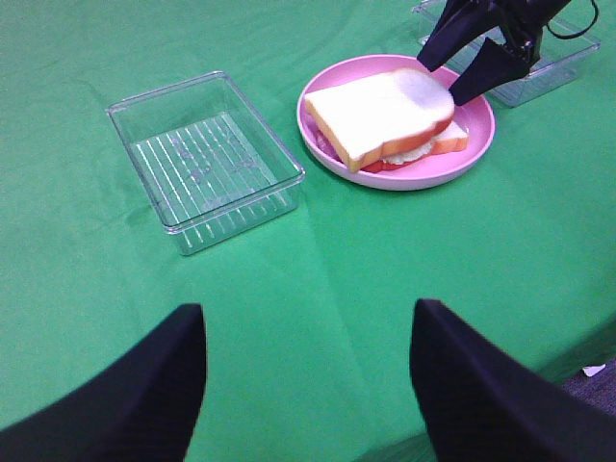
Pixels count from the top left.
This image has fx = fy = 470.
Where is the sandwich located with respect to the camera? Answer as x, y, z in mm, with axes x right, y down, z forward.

(78, -90, 481)

